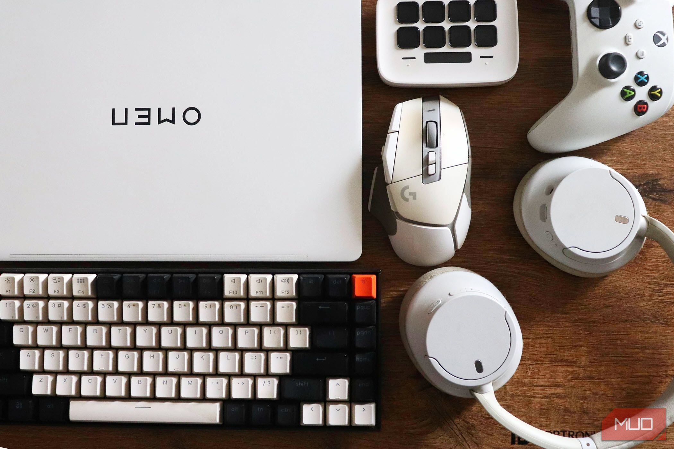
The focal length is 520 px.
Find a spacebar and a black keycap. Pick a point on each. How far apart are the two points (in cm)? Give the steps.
Spacebar: at (145, 411), depth ≈ 40.1 cm
Black keycap: at (320, 363), depth ≈ 39.8 cm
Gap across the image ≈ 14.0 cm
Depth gap = 40.1 − 39.8 = 0.3 cm
Total distance = √(gap across the image² + depth gap²) = √(14.0² + 0.3²) = 14.0 cm
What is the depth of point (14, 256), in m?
0.42
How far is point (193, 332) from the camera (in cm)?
40.3
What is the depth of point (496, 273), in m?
0.43
